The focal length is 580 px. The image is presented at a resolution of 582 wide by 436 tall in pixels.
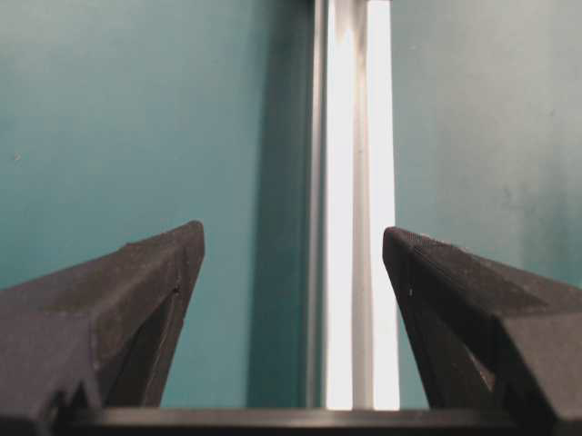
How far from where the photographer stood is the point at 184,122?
259mm

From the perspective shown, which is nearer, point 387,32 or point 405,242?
point 405,242

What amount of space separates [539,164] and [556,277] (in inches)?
2.40

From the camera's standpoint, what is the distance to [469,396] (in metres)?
0.12

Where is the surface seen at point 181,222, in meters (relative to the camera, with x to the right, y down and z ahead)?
(-0.042, 0.003, 0.242)

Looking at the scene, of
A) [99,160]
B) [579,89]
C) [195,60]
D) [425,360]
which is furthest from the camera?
[579,89]

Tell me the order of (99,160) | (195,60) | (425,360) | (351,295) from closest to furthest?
(425,360) → (351,295) → (99,160) → (195,60)

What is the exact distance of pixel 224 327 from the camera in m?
0.23

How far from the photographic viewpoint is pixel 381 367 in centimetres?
21.1

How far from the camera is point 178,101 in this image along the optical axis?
0.860 ft

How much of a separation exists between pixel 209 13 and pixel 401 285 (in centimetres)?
19.1

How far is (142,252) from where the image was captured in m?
0.13

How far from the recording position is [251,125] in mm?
267

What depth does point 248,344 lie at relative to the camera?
23.2 cm

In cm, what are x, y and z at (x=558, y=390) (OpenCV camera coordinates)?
(3.7, 2.4, 7.7)

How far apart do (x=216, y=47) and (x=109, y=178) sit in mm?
86

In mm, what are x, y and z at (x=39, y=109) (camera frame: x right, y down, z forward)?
(-102, -44, 243)

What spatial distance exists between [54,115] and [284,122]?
0.333 feet

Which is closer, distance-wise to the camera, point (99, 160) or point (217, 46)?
point (99, 160)

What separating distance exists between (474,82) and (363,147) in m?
0.11

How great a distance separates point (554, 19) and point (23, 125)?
0.31 m

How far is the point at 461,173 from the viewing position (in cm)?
28.8
